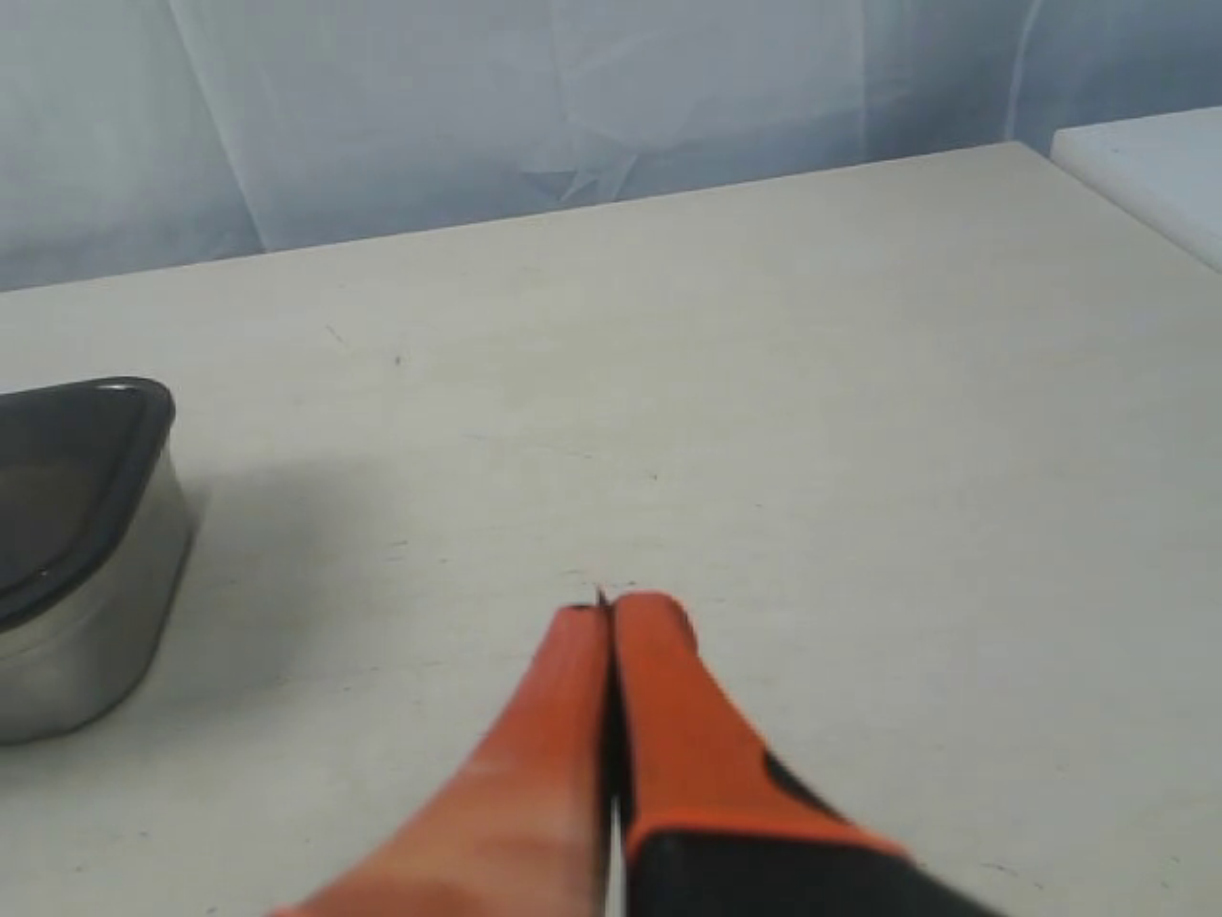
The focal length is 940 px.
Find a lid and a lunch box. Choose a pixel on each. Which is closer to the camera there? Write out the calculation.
Lid: at (67, 480), depth ≈ 33.9 cm
Lunch box: at (79, 610), depth ≈ 30.8 cm
Comparison: 30.8 < 33.9
Answer: lunch box
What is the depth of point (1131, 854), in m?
0.264
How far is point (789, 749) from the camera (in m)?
0.301
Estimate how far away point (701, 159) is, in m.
0.709
